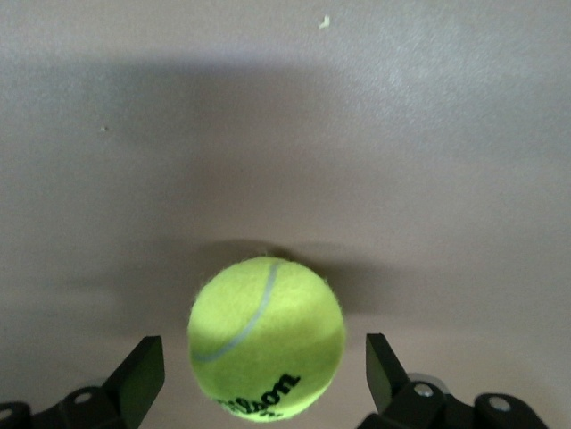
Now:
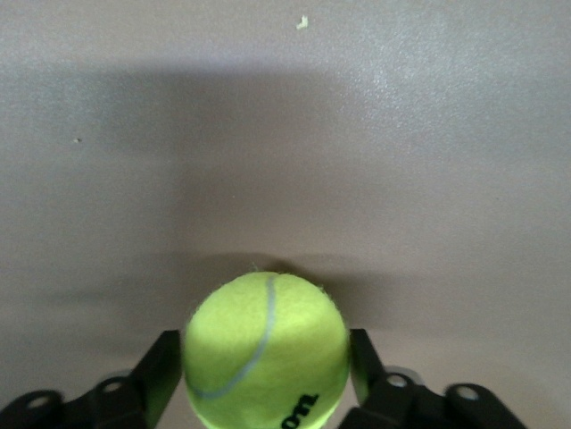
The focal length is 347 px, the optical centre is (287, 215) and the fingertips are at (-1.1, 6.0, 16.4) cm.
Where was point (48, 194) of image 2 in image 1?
[74, 179]
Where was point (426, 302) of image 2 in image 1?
[429, 291]
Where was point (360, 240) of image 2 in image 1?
[370, 230]
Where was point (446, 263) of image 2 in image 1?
[450, 253]
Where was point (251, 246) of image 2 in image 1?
[259, 233]
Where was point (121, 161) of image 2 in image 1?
[145, 149]
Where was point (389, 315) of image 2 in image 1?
[393, 302]
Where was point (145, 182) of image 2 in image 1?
[169, 170]
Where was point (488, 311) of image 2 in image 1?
[489, 300]
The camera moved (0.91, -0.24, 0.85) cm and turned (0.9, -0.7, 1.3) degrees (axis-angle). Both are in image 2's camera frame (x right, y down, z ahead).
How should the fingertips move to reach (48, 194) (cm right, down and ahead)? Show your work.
In image 1: (74, 179)
Lens distortion: small
With the camera's turn undone = (74, 179) rotated by (-0.9, 0.7, -1.3) degrees = (79, 189)
Disparity in x = 79 - 48 = 31 px
Pixels from centre = 79 - 287 = -208 px
Depth = (focal length · move right - pixels from centre · move ahead) / disparity = (347 · 0.91 - (-208) · 0.85) / 31 = (315.77 - (-176.8)) / 31 = 492.57 / 31 = 15.9 cm
Right of the camera ≈ -11.1 cm
Down from the camera ≈ -1.0 cm
From the fingertips = (right, down, depth) - fingertips = (-11.1, -1.0, 15.9) - (-1.1, 6.0, 16.4) = (-10.0, -7.0, -0.5) cm
Between the fingers? no
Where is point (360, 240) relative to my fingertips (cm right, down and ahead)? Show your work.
In image 1: (370, 230)
Lens distortion: small
With the camera's turn undone = (370, 230) rotated by (-0.9, 0.7, -1.3) degrees = (375, 234)
Disparity in x = 375 - 360 = 15 px
Pixels from centre = 375 - 287 = 88 px
Depth = (focal length · move right - pixels from centre · move ahead) / disparity = (347 · 0.91 - 88 · 0.85) / 15 = (315.77 - 74.8) / 15 = 240.97 / 15 = 16.1 cm
Right of the camera = (x - centre x) · depth / focal length = (360 - 287) · 16.1 / 347 = 3.4 cm
Down from the camera = (y - centre y) · depth / focal length = (240 - 215) · 16.1 / 347 = 1.2 cm
From the fingertips = (right, down, depth) - fingertips = (3.4, 1.2, 16.1) - (-1.1, 6.0, 16.4) = (4.5, -4.8, -0.3) cm
Between the fingers? no
